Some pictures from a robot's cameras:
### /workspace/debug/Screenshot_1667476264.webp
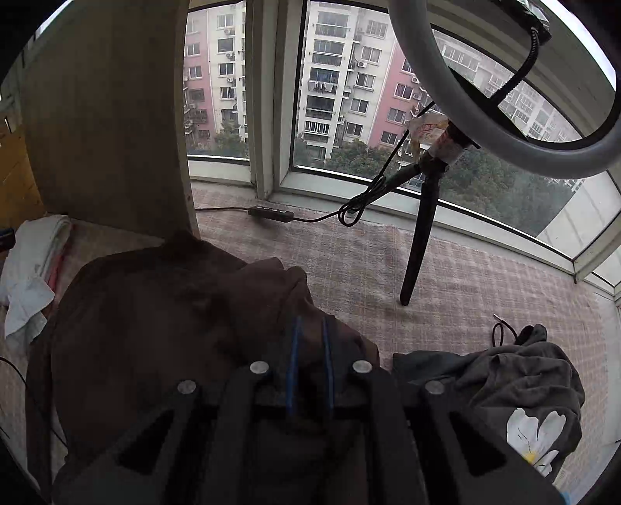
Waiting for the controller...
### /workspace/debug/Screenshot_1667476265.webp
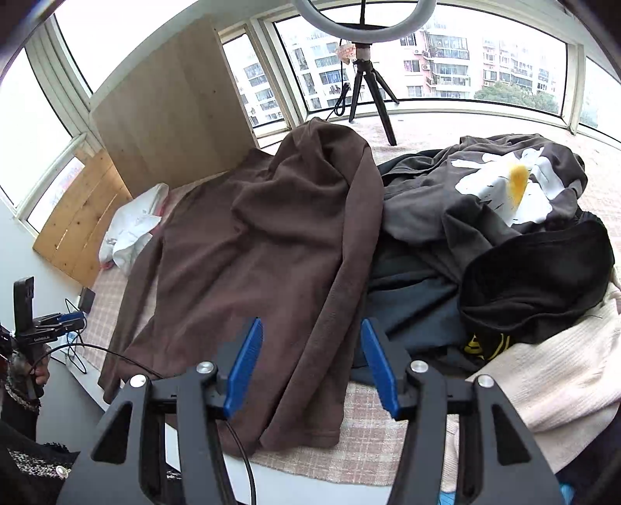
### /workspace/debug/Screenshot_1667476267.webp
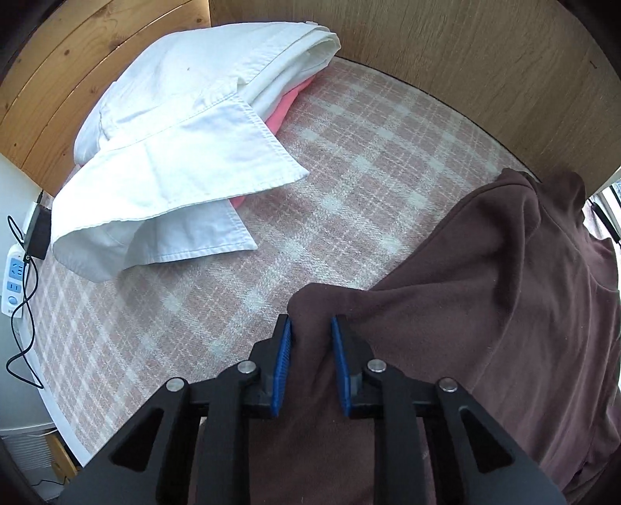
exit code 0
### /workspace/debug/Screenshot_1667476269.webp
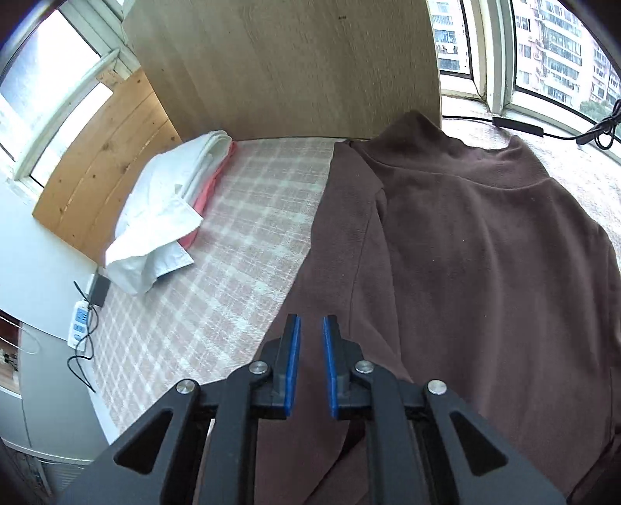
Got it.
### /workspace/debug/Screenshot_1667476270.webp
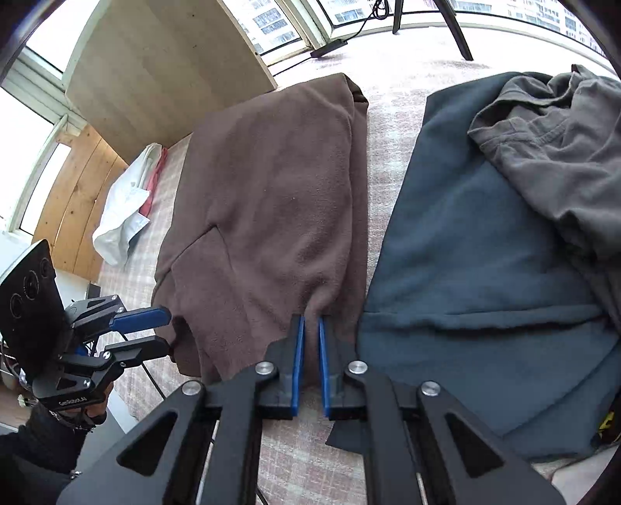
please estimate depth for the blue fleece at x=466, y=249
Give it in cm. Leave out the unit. 11.9
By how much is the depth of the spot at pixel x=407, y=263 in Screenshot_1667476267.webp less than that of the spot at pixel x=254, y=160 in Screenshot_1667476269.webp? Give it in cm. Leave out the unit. 18.6
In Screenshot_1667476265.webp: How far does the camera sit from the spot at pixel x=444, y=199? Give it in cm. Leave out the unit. 19.2
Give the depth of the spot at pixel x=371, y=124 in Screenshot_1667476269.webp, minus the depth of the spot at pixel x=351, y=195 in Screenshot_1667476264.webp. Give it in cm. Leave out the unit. -14.6
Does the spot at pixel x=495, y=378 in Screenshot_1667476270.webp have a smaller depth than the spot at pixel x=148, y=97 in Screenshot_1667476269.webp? Yes.
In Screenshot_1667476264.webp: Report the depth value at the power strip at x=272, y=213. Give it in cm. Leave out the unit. 32.9
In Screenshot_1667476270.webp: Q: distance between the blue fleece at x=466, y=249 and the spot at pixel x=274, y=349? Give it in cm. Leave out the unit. 11.7
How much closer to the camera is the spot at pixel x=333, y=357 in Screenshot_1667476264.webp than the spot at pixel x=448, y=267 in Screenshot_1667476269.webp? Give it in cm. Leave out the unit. 6.7
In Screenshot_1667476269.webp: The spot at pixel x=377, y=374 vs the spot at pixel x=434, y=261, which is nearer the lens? spot at pixel x=377, y=374
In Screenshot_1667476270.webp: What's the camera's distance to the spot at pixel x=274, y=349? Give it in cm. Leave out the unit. 9.3
